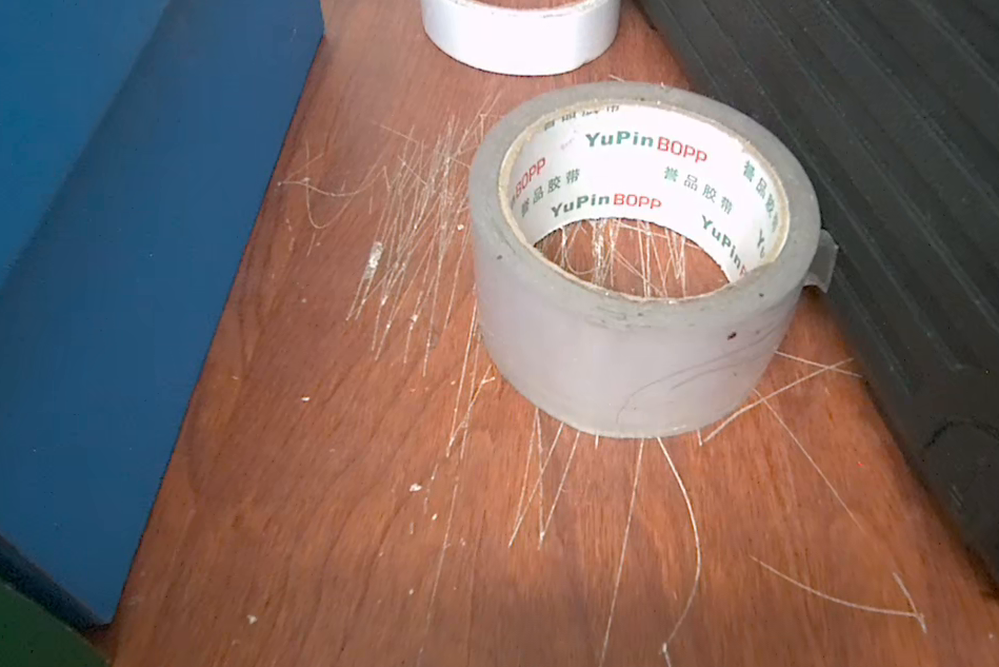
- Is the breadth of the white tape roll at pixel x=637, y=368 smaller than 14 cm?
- yes
